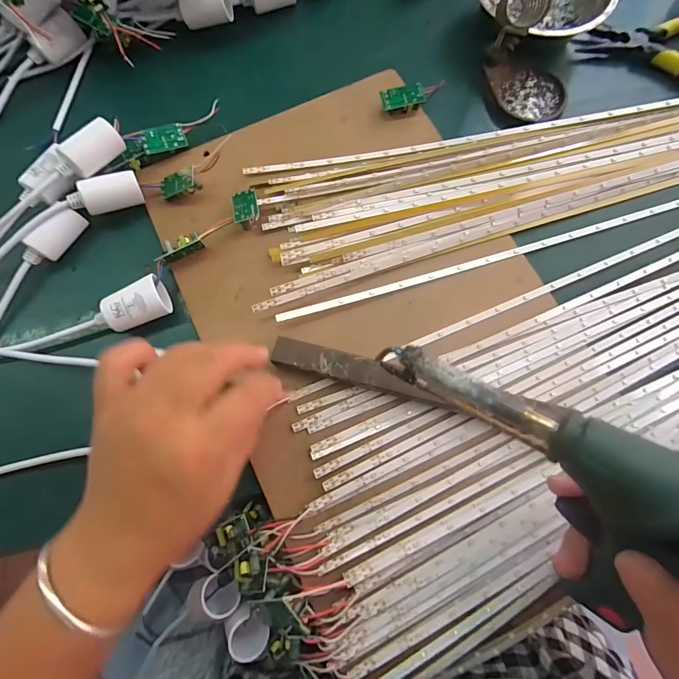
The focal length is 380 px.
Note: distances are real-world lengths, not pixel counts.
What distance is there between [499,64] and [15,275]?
1.504 ft

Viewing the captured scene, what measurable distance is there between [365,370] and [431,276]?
9.7 cm

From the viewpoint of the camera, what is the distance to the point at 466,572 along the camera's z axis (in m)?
0.27

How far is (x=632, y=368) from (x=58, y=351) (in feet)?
1.45

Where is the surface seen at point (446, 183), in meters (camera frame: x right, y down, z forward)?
(0.091, -0.134, 0.320)

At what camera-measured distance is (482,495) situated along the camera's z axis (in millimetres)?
278

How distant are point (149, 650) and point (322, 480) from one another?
0.29 metres

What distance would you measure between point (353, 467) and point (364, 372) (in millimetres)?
67

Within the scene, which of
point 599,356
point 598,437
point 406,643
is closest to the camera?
point 598,437

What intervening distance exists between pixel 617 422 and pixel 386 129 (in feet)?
0.99

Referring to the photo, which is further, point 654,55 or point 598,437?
point 654,55

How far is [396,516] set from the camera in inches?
10.82

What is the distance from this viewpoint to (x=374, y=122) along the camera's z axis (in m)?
0.34

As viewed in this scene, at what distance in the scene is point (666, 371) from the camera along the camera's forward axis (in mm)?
295

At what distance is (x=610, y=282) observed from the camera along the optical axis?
1.017 feet

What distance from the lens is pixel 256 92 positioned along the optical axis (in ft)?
1.20

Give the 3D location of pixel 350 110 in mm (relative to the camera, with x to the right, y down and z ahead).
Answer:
(10, -211, 336)

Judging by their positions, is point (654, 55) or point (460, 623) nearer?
point (460, 623)

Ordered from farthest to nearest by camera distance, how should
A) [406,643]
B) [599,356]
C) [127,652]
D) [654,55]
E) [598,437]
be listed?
[127,652] → [654,55] → [599,356] → [406,643] → [598,437]

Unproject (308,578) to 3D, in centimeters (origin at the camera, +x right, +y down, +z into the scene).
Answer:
(-2.1, 16.0, 27.0)

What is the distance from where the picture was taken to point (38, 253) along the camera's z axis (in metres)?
0.29

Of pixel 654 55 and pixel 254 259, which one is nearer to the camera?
pixel 254 259

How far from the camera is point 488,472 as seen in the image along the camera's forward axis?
280mm
